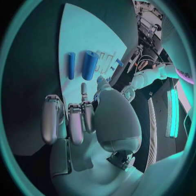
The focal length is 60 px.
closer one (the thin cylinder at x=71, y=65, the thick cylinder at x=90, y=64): The thin cylinder.
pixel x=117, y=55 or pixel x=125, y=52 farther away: Pixel x=125, y=52.
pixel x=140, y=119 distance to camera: 1.254 metres.
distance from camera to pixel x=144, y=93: 2.094 metres.
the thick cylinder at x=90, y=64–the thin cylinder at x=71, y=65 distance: 0.043 metres.
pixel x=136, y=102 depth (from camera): 1.514 metres.
